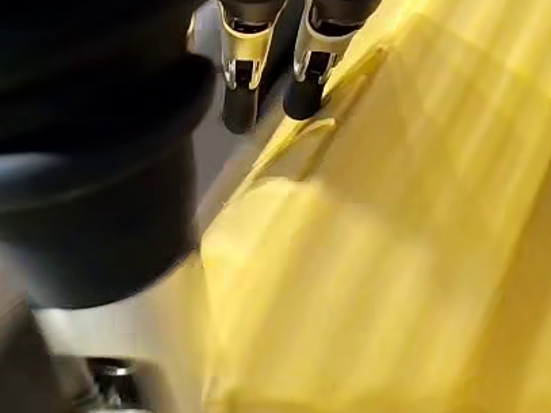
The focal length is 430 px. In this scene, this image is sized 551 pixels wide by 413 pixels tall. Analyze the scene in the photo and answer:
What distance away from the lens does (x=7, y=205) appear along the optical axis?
57 millimetres

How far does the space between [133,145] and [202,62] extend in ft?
0.064

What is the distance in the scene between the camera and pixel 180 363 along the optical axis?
9.6cm

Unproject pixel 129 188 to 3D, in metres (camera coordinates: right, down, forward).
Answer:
(-0.023, -0.003, 0.065)

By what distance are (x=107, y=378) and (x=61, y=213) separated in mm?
44

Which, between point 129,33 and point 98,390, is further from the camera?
point 98,390

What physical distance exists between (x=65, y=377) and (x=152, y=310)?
0.089 feet

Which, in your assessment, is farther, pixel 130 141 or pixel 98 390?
pixel 98 390

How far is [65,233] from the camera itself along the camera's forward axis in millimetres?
65

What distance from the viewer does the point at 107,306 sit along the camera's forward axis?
77 millimetres

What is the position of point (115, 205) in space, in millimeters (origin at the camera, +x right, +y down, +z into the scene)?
(-25, 0, 65)

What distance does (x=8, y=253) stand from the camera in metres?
0.068

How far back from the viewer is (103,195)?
63mm

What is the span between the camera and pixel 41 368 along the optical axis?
13.8cm

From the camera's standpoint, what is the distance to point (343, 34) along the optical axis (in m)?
0.125

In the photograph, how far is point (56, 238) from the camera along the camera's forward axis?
65mm

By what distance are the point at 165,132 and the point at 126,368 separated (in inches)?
2.15

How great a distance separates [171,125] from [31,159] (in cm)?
2.0

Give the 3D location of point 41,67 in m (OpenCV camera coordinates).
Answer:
(-0.028, -0.017, 0.048)
